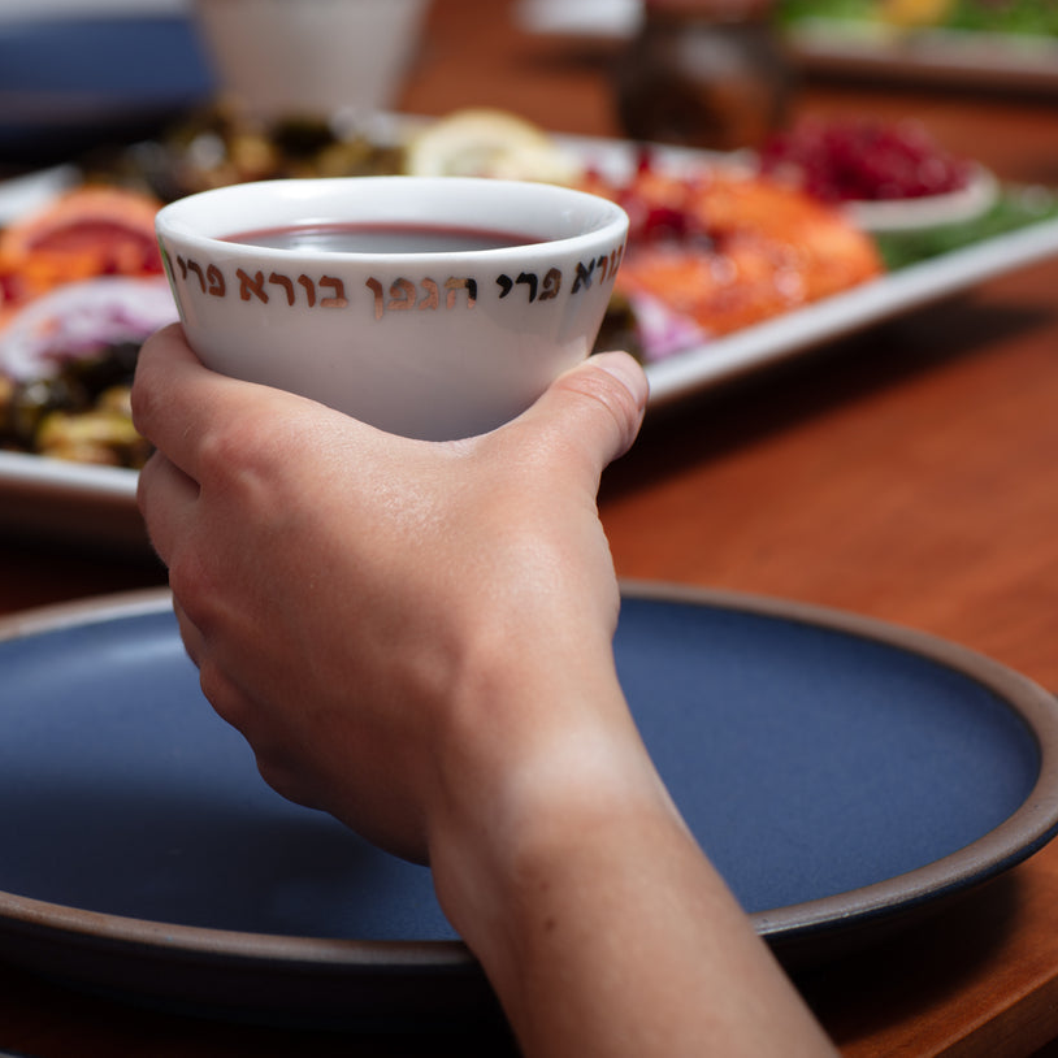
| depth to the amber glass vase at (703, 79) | 124.8 cm. |
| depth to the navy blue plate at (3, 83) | 140.8 cm. |
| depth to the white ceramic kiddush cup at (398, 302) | 57.0 cm. |
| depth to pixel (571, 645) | 54.2 cm. |
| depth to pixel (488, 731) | 53.6 cm. |
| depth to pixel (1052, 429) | 91.4 cm. |
